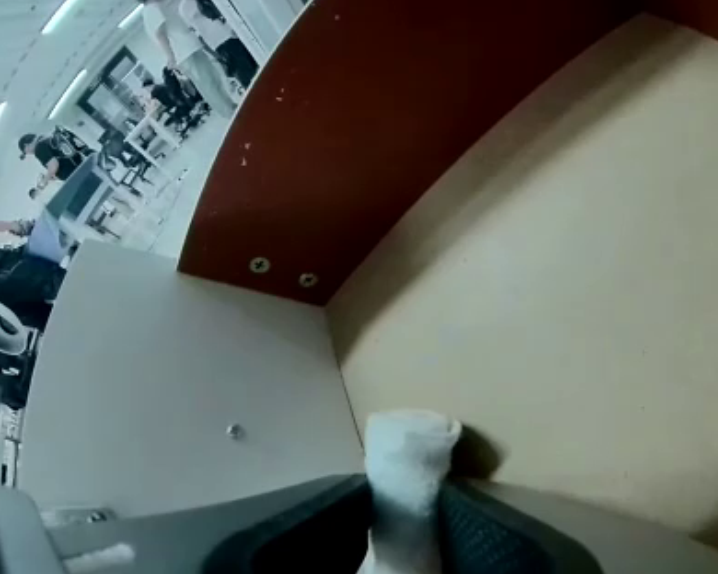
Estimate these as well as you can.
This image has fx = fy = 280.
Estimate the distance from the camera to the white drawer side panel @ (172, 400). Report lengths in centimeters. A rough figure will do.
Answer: About 10 centimetres from the camera.
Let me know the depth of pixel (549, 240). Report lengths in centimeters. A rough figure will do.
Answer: The depth is 9 centimetres.
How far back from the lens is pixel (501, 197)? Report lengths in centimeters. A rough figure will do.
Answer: I'd say 11 centimetres.
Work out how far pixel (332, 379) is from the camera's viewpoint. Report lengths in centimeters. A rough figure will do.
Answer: The camera is 16 centimetres from pixel (332, 379).
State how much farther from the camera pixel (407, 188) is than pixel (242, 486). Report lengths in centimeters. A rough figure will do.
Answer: Pixel (407, 188) is 5 centimetres farther back.
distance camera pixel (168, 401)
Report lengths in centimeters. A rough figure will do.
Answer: I'd estimate 10 centimetres.
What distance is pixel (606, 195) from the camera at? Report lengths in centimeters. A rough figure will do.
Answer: Around 8 centimetres.
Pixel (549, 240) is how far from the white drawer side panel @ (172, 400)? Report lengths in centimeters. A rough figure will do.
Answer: About 16 centimetres, straight-line.
